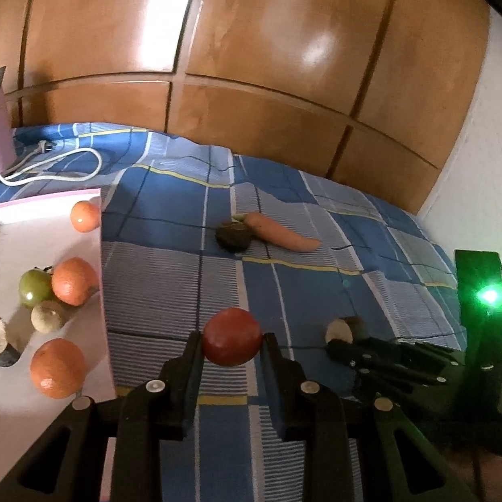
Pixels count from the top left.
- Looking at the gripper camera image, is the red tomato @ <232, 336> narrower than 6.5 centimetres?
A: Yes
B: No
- A
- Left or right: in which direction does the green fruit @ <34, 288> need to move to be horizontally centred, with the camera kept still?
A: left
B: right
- B
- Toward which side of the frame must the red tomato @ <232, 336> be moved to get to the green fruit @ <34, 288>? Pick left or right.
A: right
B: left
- B
